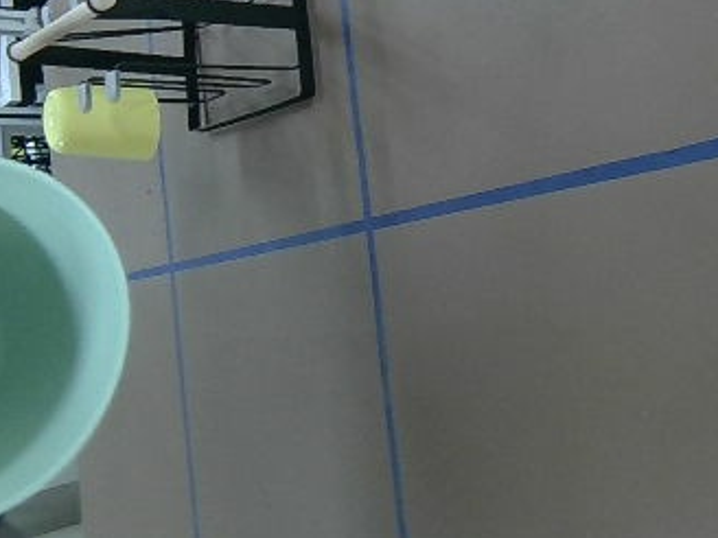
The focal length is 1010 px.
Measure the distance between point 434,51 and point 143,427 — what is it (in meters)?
0.715

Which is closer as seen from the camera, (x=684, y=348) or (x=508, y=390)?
(x=684, y=348)

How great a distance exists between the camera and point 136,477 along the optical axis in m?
1.278

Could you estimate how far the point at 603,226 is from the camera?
0.581 metres

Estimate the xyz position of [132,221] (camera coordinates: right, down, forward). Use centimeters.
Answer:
(-26.8, -5.7, 123.1)

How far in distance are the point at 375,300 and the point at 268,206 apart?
0.189m

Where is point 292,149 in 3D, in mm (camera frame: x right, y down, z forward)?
(-58, -105, 887)

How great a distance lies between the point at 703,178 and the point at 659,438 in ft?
0.489

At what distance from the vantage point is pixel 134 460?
1281 mm

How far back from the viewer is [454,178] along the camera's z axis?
698 mm

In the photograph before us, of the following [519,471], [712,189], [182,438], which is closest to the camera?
[712,189]

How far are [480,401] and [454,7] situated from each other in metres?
0.271

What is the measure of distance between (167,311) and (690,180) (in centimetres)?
75.0

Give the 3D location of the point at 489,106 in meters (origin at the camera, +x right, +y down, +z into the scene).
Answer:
(0.086, -0.108, 0.660)

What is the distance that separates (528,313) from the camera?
64.3 centimetres

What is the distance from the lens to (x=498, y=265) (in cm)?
66.5

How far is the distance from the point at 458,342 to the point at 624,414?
15.7 centimetres

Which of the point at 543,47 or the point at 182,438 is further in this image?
the point at 182,438

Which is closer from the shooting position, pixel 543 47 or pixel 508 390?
pixel 543 47

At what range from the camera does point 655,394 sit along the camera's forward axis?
0.557m

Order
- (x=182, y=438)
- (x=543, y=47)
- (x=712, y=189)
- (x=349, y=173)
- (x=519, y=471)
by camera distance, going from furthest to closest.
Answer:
(x=182, y=438)
(x=349, y=173)
(x=519, y=471)
(x=543, y=47)
(x=712, y=189)

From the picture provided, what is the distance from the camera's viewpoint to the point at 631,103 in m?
0.555

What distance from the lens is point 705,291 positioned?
521 mm
